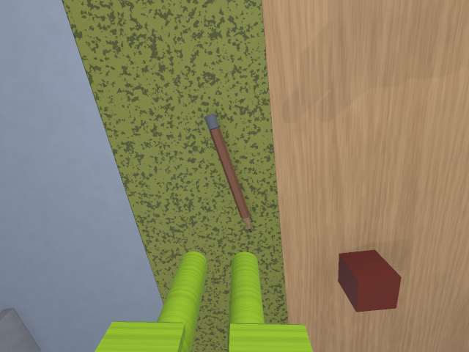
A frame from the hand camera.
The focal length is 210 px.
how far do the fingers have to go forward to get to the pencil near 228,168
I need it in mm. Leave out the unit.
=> 99
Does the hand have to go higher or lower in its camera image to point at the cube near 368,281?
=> down
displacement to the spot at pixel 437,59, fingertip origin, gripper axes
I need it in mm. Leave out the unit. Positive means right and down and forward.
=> [164, -106, 110]
